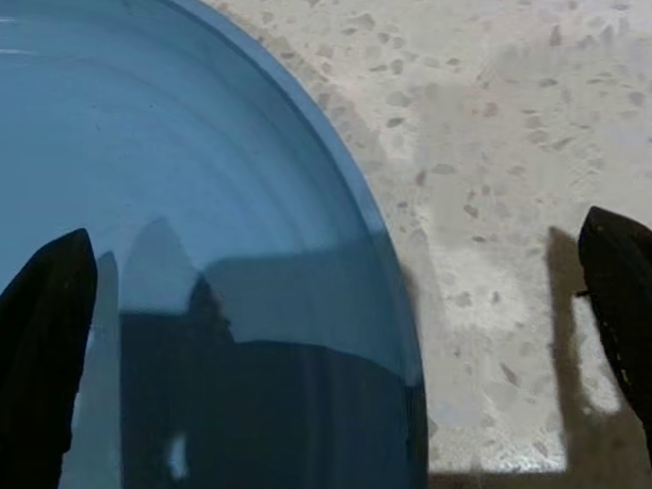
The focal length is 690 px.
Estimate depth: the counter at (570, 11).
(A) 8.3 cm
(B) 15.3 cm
(B)
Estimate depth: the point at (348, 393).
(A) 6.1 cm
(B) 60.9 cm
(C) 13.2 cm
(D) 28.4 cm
(C)
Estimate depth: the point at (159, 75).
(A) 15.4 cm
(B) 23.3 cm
(A)
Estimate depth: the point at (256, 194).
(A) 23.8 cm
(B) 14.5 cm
(B)
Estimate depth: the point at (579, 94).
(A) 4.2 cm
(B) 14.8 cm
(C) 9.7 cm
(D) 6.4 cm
(B)
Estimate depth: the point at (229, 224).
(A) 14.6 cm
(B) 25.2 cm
(A)
